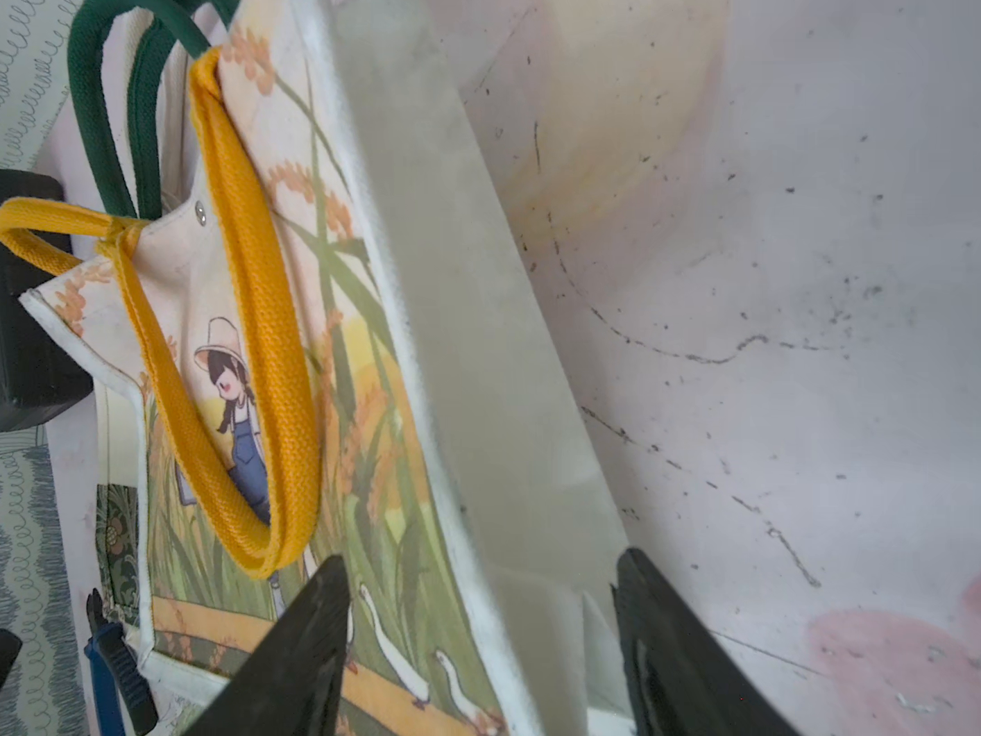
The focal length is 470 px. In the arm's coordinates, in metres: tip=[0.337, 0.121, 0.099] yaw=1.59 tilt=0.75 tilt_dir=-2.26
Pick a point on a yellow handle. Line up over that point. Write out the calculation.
Yellow handle: pixel (232, 167)
Where the gripper would land: (621, 468)
Gap right in the image: about -0.104 m
Gap up in the image: about 0.096 m
Image right, in the arm's axes = (cos(yaw), sin(yaw)) = (cos(1.59), sin(1.59)) = (-0.019, 1.000)
Image up, in the arm's axes = (-sin(yaw), cos(yaw)) = (-1.000, -0.019)
Move = gap right * image right + gap up * image up = -0.104 * (-0.019, 1.000) + 0.096 * (-1.000, -0.019) = (-0.094, -0.106) m
New position = tip + move = (0.337, 0.121) + (-0.094, -0.106) = (0.243, 0.015) m
Distance to move = sqrt((-0.094)^2 + (-0.106)^2) = 0.142 m
Lined up already (within 0.02 m)? 0.142 >= 0.02, so no
